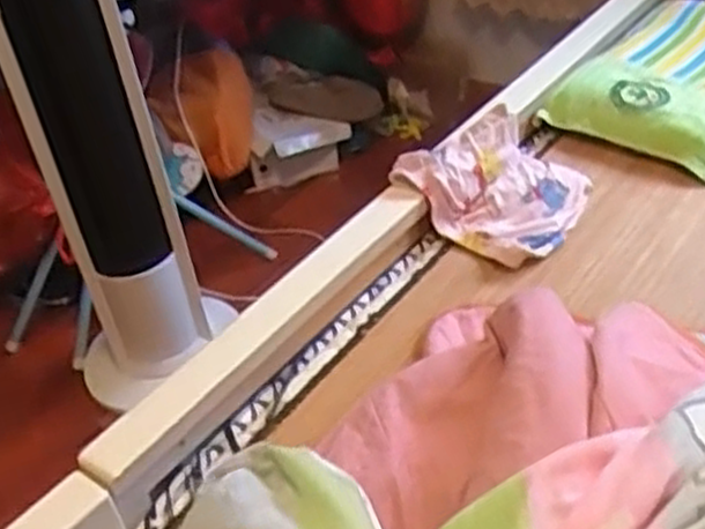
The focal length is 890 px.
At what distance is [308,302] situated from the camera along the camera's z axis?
98.3cm

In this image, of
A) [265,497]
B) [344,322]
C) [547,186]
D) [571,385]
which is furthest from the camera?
[547,186]

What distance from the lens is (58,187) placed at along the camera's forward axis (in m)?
1.522

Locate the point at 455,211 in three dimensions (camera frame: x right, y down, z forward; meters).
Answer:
(0.131, -0.067, 1.120)

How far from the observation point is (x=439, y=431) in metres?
0.856

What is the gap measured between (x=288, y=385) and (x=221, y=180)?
1.073 meters

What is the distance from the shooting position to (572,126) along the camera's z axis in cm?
128.0

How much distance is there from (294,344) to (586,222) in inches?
16.23

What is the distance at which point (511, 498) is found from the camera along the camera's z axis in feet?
2.193

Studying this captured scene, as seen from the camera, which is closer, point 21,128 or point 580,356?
point 580,356

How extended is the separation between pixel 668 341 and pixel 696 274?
0.720 ft

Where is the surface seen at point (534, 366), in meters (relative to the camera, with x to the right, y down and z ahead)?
(0.161, 0.090, 0.784)

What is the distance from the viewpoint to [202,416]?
2.916ft

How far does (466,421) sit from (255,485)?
0.282 meters

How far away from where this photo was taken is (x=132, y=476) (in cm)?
83.5

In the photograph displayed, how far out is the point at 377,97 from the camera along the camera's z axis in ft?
7.002

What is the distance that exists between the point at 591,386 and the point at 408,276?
0.372 metres

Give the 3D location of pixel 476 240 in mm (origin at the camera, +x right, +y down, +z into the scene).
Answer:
(155, -30, 1101)

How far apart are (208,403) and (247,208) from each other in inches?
47.35

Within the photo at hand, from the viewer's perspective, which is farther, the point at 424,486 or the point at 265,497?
the point at 424,486

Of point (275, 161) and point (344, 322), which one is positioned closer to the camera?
point (344, 322)

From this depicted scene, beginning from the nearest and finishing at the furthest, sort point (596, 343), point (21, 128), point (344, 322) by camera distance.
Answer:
1. point (596, 343)
2. point (344, 322)
3. point (21, 128)

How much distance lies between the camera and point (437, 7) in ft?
6.851
